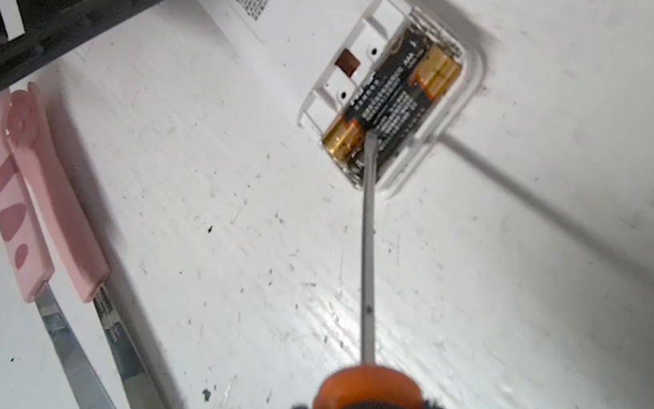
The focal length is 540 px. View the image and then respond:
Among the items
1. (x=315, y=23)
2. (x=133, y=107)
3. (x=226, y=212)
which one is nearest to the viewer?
(x=315, y=23)

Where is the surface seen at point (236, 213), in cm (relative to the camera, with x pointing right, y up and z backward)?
(-3.2, -0.2, -20.5)

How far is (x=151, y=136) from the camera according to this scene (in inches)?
9.46

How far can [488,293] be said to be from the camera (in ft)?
0.475

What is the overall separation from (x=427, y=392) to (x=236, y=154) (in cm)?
10.4

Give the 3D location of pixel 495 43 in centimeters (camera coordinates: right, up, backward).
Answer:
(4.8, 4.3, -14.4)

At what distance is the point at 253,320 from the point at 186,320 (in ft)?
0.117

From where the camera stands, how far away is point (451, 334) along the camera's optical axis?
15.1 cm

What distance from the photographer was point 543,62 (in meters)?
0.136

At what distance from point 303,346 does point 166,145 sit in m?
0.103

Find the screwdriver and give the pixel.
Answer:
(365, 250)

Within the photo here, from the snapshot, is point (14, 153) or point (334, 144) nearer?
point (334, 144)

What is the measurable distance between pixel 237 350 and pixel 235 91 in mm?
89

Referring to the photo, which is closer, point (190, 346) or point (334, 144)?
point (334, 144)

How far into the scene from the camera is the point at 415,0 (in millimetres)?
160

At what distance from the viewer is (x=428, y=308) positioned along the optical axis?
156 mm

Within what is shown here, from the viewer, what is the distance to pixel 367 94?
154 millimetres

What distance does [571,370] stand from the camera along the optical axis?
132 mm
